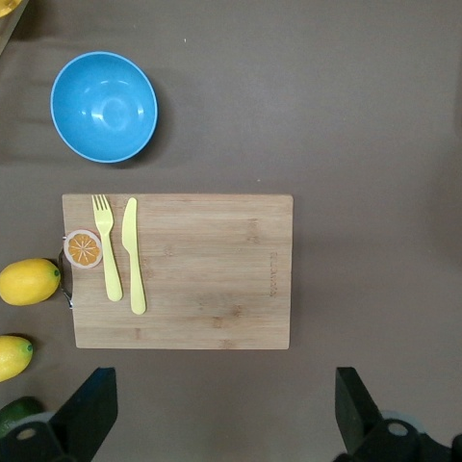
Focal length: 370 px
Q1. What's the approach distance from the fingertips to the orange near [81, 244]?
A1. 376 mm

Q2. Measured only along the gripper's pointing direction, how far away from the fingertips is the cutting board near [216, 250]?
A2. 381 mm

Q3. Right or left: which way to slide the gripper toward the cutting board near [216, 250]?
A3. left

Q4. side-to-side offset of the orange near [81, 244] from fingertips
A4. left by 235 mm

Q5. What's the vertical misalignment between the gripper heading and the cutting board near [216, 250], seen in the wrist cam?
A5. up by 6 mm

